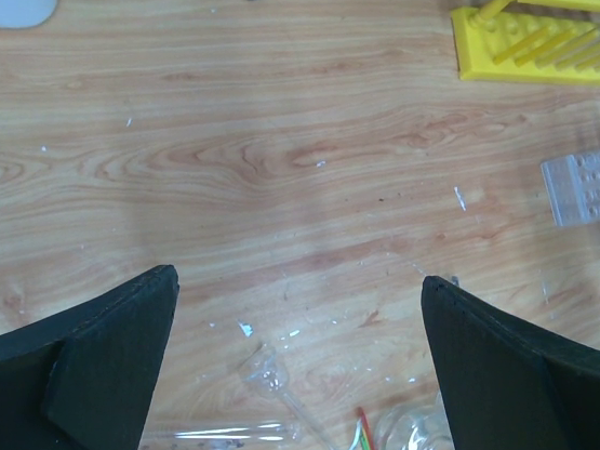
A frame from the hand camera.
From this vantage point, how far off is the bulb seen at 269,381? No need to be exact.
35 centimetres
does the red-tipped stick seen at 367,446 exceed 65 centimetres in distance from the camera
no
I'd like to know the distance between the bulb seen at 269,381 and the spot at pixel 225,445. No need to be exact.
6 centimetres
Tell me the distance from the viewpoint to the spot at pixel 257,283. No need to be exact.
36 centimetres
